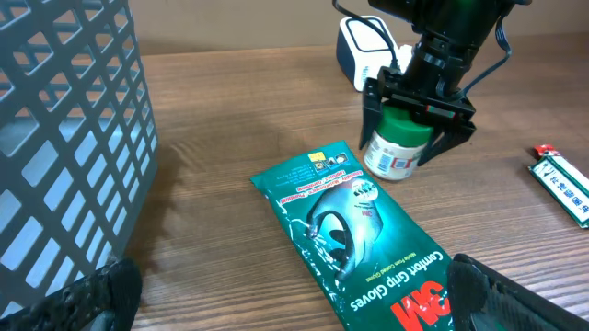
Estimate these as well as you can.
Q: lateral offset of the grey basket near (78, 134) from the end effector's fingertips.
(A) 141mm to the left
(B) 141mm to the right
A
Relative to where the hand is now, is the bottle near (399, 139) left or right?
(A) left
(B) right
B
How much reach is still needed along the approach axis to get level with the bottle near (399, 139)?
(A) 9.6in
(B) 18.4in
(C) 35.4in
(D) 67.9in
A
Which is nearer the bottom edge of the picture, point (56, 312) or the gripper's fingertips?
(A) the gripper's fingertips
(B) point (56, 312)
B
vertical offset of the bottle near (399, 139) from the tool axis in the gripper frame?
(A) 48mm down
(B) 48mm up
A
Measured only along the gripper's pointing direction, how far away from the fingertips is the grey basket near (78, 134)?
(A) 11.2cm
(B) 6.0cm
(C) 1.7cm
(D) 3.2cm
A
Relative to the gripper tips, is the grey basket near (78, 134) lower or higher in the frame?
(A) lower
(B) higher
B
